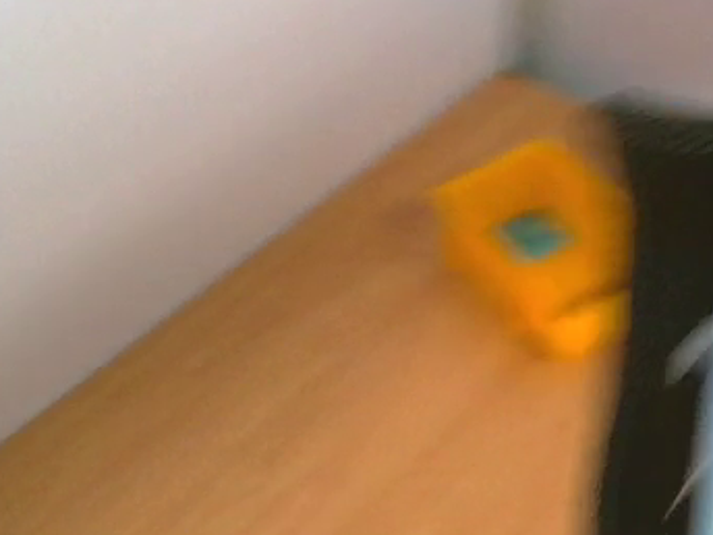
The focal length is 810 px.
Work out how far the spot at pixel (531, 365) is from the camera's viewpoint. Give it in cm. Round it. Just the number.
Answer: 66
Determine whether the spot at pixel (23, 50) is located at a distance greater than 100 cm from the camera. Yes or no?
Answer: no
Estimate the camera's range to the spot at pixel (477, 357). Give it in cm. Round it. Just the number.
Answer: 67
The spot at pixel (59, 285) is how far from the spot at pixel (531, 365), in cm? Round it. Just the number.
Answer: 38
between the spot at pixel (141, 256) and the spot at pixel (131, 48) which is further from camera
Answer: spot at pixel (141, 256)
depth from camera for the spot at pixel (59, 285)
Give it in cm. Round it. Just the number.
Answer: 64
